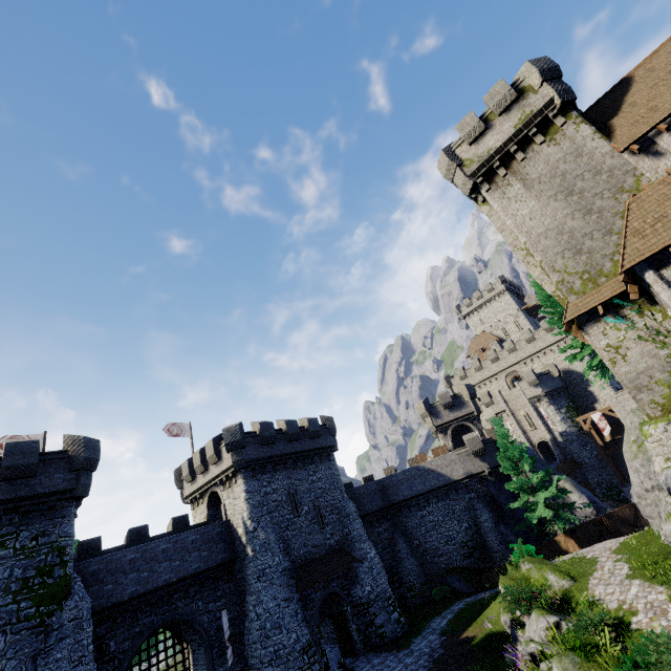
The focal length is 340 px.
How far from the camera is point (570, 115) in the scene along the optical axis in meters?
18.8

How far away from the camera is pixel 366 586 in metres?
25.7

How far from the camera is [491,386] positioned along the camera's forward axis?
54594 millimetres

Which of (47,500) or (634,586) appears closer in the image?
(634,586)

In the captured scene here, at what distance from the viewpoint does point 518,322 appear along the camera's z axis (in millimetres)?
64000

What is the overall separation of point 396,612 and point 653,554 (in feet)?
59.6

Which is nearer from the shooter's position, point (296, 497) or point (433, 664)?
point (433, 664)

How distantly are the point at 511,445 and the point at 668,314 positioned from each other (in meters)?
16.4

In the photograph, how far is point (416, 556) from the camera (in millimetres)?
31734

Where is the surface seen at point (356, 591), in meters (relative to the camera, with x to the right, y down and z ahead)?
(1.63, 19.48, 25.50)

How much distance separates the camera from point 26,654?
14539 mm

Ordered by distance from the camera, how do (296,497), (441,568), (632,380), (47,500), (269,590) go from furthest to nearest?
1. (441,568)
2. (296,497)
3. (269,590)
4. (47,500)
5. (632,380)

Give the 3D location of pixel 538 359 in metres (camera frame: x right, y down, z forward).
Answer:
(30.33, 3.53, 50.16)

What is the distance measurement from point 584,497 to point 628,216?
26392 mm

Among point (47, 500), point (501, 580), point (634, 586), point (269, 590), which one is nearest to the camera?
point (634, 586)

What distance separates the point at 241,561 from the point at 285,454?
7.81 metres

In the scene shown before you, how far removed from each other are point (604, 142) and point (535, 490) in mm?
24708

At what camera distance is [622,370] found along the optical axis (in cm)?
1606

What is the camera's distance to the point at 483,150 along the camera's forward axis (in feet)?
70.9

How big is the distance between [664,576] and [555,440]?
3464 centimetres

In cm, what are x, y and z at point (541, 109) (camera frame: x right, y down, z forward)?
(1192, -1307, 1941)

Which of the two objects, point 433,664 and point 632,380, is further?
point 433,664

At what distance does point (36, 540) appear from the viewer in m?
16.5
